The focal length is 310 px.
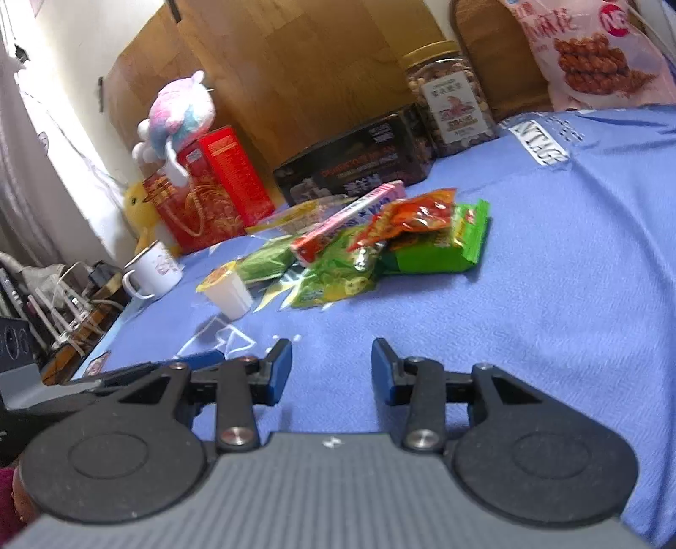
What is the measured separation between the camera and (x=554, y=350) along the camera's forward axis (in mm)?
101

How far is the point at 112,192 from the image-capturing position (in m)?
0.721

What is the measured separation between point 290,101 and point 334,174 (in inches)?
9.59

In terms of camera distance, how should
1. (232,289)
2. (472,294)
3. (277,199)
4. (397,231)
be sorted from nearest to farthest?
(472,294), (397,231), (232,289), (277,199)

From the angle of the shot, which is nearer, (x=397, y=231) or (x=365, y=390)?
(x=365, y=390)

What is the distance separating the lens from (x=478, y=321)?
139 millimetres

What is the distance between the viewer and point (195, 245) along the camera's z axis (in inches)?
23.88

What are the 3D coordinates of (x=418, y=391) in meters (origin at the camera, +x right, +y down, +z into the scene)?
(0.022, 0.030, 0.075)

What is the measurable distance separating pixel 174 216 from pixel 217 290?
0.408 metres

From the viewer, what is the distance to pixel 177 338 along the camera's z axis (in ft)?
1.029

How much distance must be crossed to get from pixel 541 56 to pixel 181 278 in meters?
0.670

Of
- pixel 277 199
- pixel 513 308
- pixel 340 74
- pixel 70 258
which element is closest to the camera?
pixel 513 308

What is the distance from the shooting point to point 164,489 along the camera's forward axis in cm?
3.8

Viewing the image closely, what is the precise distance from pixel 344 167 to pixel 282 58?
0.281 meters

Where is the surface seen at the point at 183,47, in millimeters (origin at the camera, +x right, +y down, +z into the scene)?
(-300, -456, 456)

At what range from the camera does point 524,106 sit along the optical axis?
1.120 feet

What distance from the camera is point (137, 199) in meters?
0.576

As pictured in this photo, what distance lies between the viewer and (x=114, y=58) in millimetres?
512

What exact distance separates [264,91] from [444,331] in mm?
516

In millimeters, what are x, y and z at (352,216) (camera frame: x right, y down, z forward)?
(18, -52, 277)

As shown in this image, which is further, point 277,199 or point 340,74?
point 277,199

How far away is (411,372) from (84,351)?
840 millimetres

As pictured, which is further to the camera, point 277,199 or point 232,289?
point 277,199
